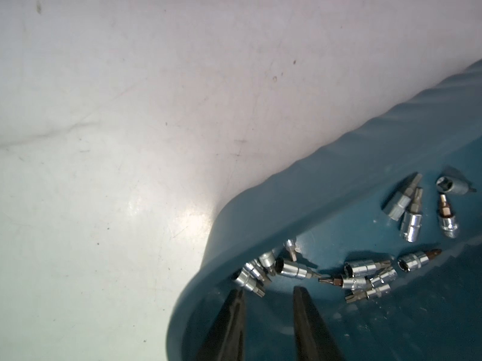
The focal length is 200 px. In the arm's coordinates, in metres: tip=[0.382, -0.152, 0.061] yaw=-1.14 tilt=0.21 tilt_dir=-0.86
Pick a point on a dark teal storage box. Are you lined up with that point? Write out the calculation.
Dark teal storage box: at (463, 309)
Going straight down, the gripper lands at: (244, 232)
Offset right in the picture ≈ 0.155 m
Offset up in the picture ≈ -0.057 m
Picture right, in the arm's axes = (cos(yaw), sin(yaw)) = (cos(-1.14), sin(-1.14)) = (0.418, -0.909)
Picture up, in the arm's axes = (-sin(yaw), cos(yaw)) = (0.909, 0.418)
Move = offset right × picture right + offset up × picture up = 0.155 × (0.418, -0.909) + (-0.057) × (0.909, 0.418) = (0.013, -0.165) m
Goal = tip + move = (0.382, -0.152) + (0.013, -0.165) = (0.395, -0.317) m
Length of the move = √(0.013² + (-0.165)²) = 0.166 m
Lined up (within 0.02 m)? 0.166 ≥ 0.02, so no
